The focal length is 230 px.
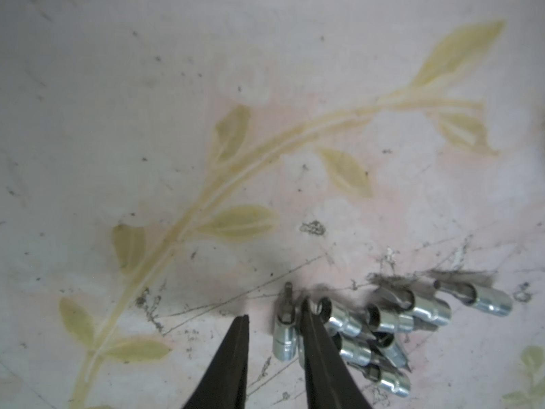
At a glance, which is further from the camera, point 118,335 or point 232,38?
point 118,335

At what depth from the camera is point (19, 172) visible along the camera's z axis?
7.7 cm

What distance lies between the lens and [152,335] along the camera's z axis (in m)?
0.106

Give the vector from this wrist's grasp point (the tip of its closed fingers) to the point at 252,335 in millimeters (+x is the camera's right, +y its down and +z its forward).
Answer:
(-11, 9, 13)

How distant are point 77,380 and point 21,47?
0.435ft

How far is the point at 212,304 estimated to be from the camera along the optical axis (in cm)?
10.1

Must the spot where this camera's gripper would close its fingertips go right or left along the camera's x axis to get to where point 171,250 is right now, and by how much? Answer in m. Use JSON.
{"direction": "left", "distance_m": 0.041}

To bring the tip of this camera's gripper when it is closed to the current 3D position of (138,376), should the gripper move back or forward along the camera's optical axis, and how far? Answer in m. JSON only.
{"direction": "forward", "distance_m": 0.019}

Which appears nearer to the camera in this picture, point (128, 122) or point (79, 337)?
point (128, 122)

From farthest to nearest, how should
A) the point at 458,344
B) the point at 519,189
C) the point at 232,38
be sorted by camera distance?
1. the point at 458,344
2. the point at 519,189
3. the point at 232,38

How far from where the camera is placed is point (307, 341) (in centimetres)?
8.7

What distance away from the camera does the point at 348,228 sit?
0.091m

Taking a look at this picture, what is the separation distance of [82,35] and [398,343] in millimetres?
157

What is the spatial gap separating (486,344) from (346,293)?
88 millimetres

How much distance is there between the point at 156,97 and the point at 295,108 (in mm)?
44

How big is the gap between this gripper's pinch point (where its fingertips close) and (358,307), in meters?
0.040

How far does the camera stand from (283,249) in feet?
0.305

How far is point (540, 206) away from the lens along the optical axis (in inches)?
3.62

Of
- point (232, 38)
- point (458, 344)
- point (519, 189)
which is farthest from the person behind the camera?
point (458, 344)

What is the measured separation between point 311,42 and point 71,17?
0.067m

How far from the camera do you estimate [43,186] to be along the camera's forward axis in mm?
79

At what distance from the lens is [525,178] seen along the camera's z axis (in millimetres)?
87

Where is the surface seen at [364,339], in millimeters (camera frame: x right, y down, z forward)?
(43, 59, 108)

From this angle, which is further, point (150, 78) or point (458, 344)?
point (458, 344)

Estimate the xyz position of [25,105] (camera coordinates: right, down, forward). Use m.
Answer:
(-0.074, -0.028, 0.070)

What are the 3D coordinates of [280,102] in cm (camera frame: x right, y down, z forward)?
(0.3, -3.1, 7.3)

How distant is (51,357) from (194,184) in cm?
10.6
